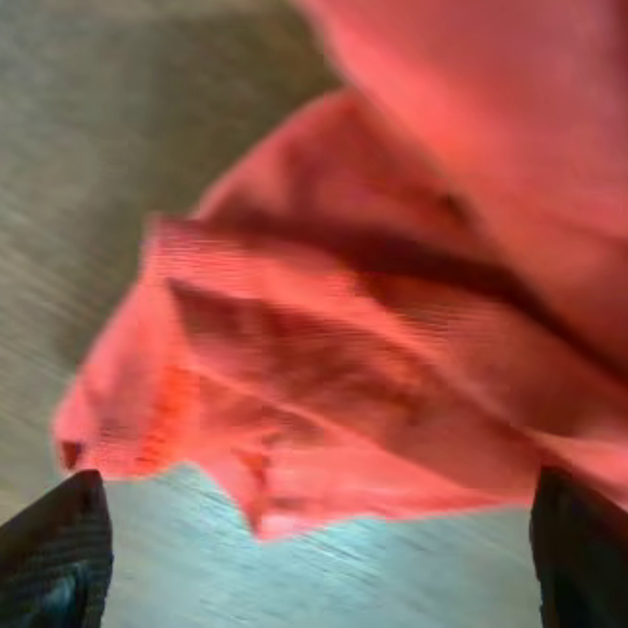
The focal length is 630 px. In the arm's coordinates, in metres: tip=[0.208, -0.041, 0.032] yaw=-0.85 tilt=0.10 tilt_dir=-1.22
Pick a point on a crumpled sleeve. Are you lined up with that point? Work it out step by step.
Crumpled sleeve: at (287, 376)
Spot straight below the gripper: (301, 336)
Error right in the picture: about -0.004 m
Error up in the picture: about 0.017 m, ignoring height (the point only appears below the landing spot because of the viewpoint)
Picture right, in the arm's axes = (cos(yaw), sin(yaw)) = (cos(-0.85), sin(-0.85)) = (0.660, -0.751)
Picture up, in the arm's axes = (-sin(yaw), cos(yaw)) = (0.751, 0.660)
Move = error right * picture right + error up * picture up = -0.004 * (0.660, -0.751) + 0.017 * (0.751, 0.660) = (0.010, 0.014) m
Goal = tip + move = (0.208, -0.041) + (0.010, 0.014) = (0.218, -0.027) m
Distance to move = sqrt(0.010^2 + 0.014^2) = 0.017 m
Lined up (within 0.02 m)? 0.017 < 0.02, so yes
